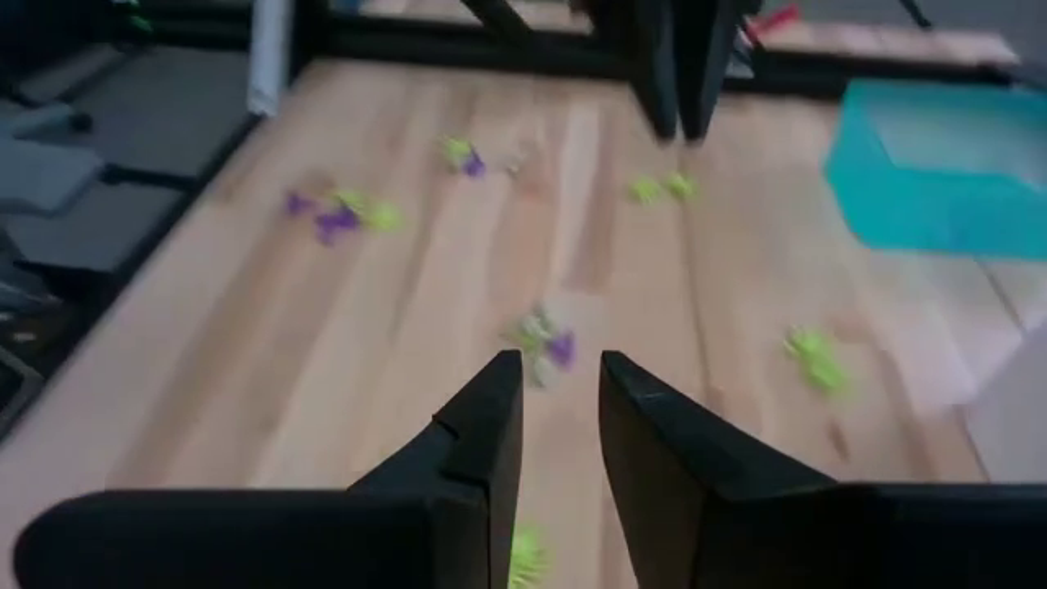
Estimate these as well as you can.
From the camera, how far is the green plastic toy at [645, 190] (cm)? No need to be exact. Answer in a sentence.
Its depth is about 42 centimetres.
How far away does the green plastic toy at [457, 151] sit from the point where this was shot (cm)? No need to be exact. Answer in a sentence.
It's 45 centimetres away.
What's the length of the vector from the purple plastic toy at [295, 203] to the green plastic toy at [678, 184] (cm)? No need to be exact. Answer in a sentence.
My estimate is 30 centimetres.
